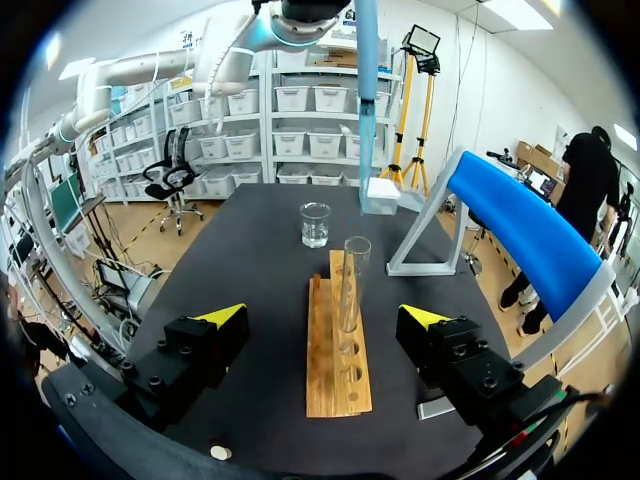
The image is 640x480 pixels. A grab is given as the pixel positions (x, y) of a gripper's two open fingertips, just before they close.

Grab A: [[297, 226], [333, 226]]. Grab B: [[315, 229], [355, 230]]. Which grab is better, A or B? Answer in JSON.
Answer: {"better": "A", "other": "finger_hits_object"}

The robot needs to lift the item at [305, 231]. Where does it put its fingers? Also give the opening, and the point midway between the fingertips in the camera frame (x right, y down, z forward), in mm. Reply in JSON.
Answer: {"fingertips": [[296, 221], [334, 222]], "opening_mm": 83, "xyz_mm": [-20, -26, 462]}

